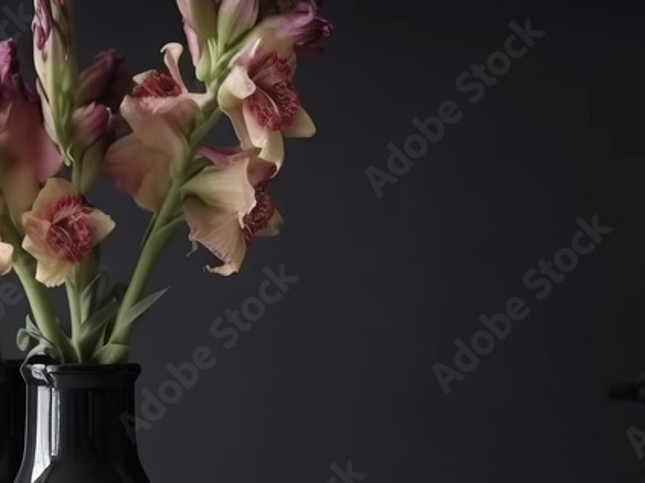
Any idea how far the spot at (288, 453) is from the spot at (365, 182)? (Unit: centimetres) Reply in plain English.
The distance separating the spot at (288, 453) and the spot at (365, 182) is roughly 18 centimetres.
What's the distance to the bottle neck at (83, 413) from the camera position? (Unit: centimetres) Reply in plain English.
From the lens, the bottle neck at (83, 413) is about 132 centimetres away.
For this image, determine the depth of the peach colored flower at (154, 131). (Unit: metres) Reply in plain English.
From the viewpoint of this photo, the peach colored flower at (154, 131) is 1.34 metres away.
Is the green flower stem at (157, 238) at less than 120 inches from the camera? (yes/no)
yes
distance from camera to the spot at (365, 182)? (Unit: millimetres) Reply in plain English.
From the lens, the spot at (365, 182) is about 1654 millimetres away.
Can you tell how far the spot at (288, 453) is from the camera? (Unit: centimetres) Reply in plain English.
Seen from the camera, the spot at (288, 453) lies at a depth of 165 centimetres.
